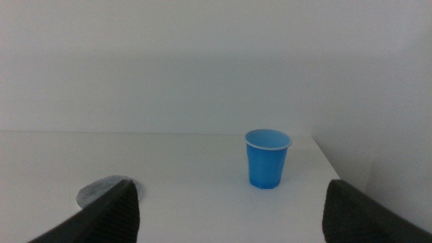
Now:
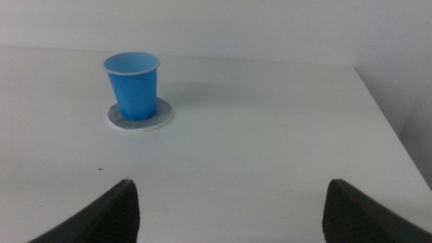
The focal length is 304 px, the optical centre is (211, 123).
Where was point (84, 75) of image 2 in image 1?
[55, 157]
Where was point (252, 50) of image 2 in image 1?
[218, 125]
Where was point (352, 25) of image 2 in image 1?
[304, 102]
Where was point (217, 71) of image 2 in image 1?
[185, 147]
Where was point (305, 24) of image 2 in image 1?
[263, 102]
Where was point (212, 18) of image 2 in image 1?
[180, 99]
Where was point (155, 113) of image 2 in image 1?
hidden
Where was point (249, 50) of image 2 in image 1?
[215, 126]
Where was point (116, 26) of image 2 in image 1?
[89, 109]
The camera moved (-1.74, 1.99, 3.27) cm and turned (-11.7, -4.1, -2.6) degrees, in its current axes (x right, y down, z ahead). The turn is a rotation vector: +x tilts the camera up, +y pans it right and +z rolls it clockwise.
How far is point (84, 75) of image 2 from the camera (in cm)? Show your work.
Same point in image 1: (55, 157)
Lens distortion: small
Corrected for the turn = (55, 157) rotated by (11.7, 4.1, 2.6) degrees = (82, 88)
Shift in y = 88 - 75 = 13 px
Pixels from centre = 88 - 123 = -35 px
Depth = (focal length × move down - pixels from centre × move ahead) / shift = (304 × 1.99 - (-35) × 3.27) / 13 = (604.96 - (-114.45)) / 13 = 719.41 / 13 = 55.3 cm
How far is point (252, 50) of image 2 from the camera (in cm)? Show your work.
Same point in image 1: (218, 125)
Lens distortion: small
Corrected for the turn = (218, 125) rotated by (11.7, 4.1, 2.6) degrees = (242, 63)
Shift in y = 63 - 50 = 13 px
Pixels from centre = 63 - 123 = -60 px
Depth = (focal length × move down - pixels from centre × move ahead) / shift = (304 × 1.99 - (-60) × 3.27) / 13 = (604.96 - (-196.2)) / 13 = 801.16 / 13 = 61.6 cm
